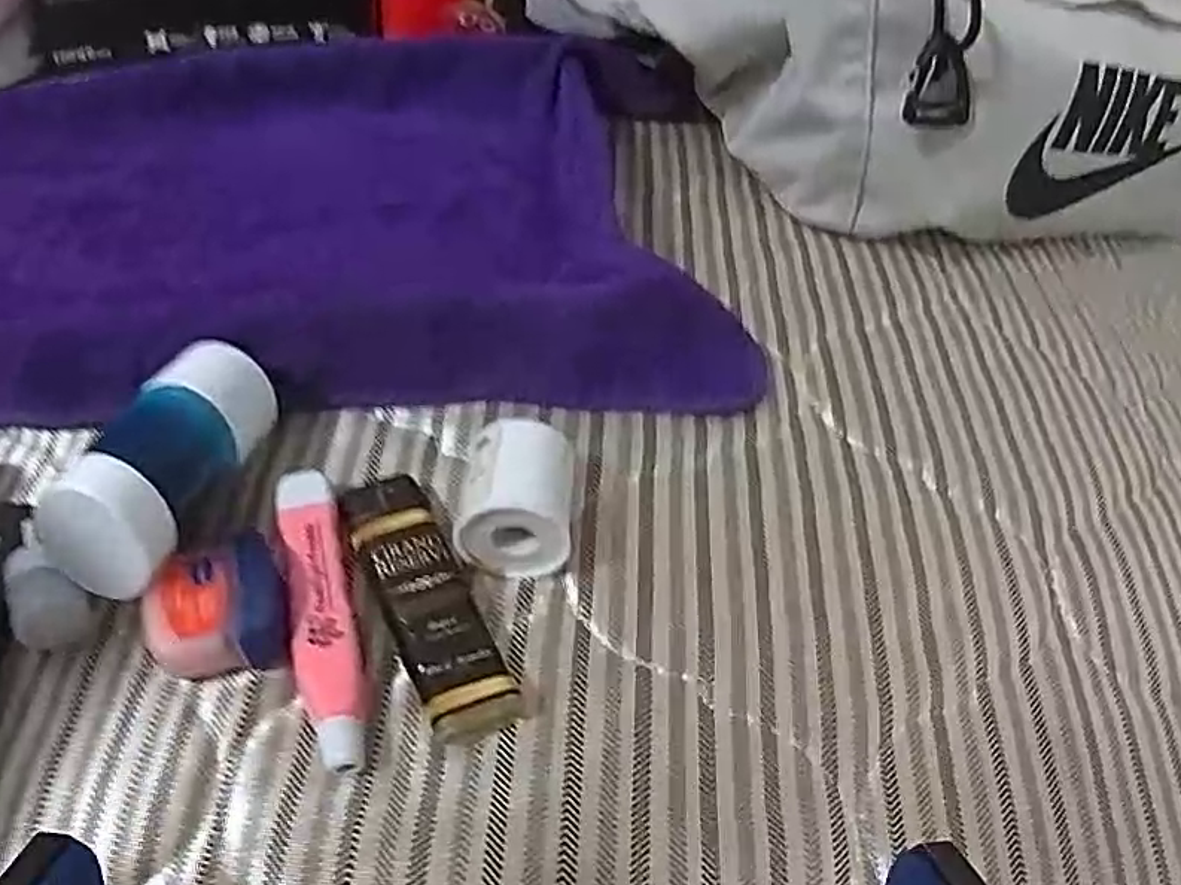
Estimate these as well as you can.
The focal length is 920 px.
If I stand where the camera is, which way do I move my hand to go from the pink tube to the white roll, right or left?
right
With col = 1 - int(2 * x / width), which index would the pink tube get, column 0 or column 1?
column 1
